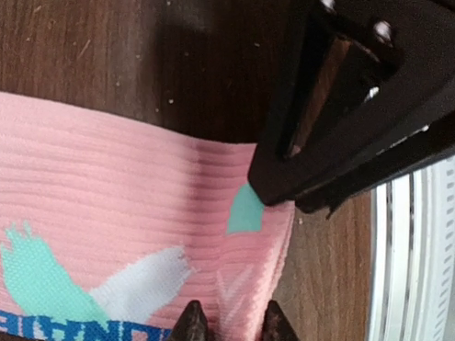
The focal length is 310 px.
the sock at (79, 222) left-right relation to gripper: left
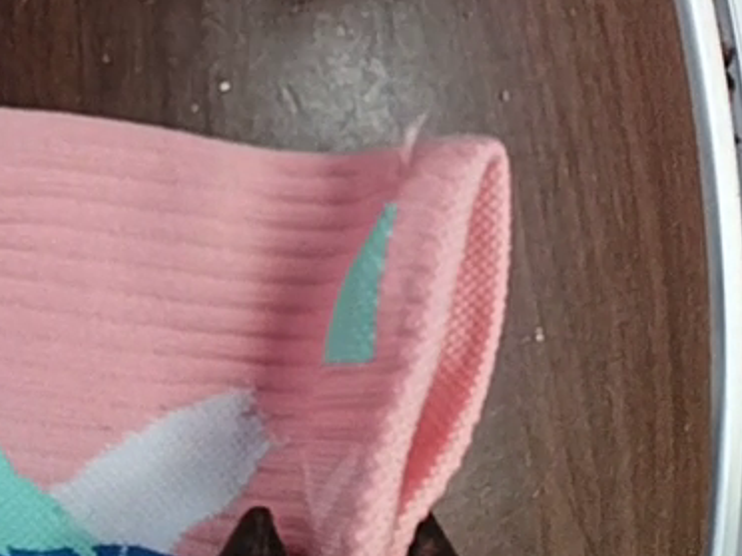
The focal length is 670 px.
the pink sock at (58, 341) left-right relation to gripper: left
